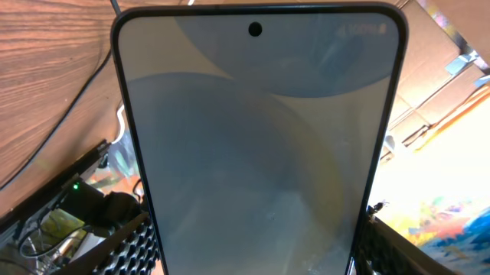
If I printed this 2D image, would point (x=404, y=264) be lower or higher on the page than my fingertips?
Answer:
Lower.
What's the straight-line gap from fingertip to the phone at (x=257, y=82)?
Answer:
~5.6 centimetres.
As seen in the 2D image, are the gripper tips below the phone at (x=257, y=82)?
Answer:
Yes.
